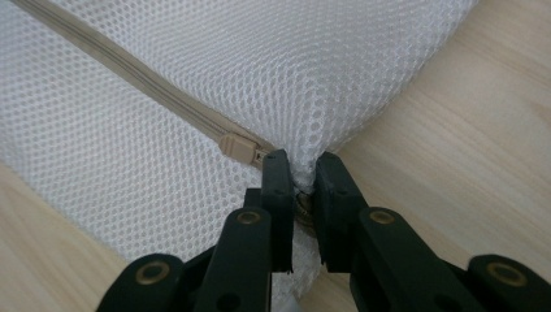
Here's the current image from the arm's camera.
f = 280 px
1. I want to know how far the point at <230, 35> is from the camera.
Approximately 0.139m.
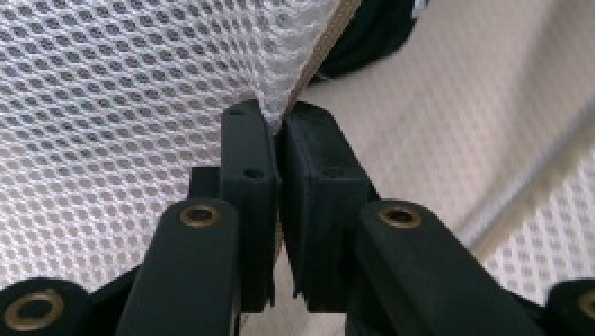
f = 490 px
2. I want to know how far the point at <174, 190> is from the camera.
Approximately 0.118m.
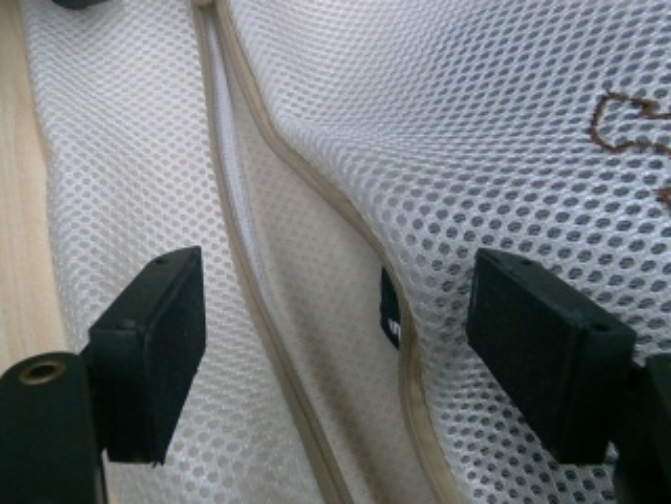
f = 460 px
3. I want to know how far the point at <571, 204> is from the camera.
Approximately 0.101m.
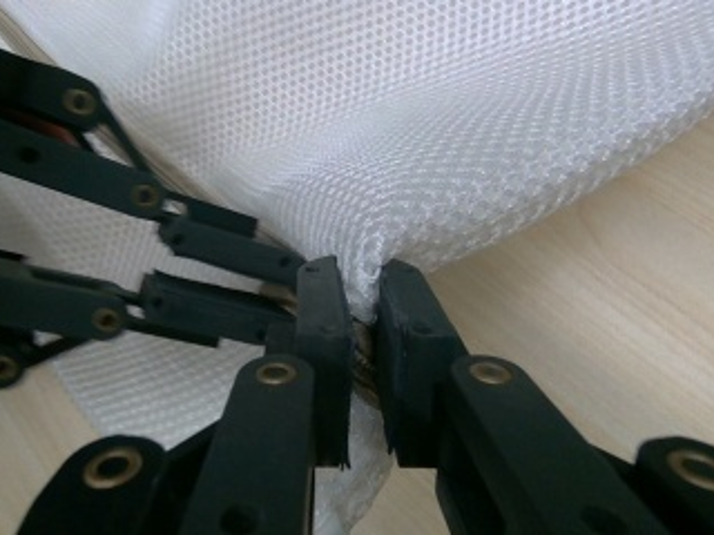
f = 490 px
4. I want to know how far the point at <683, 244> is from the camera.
Approximately 0.177m.
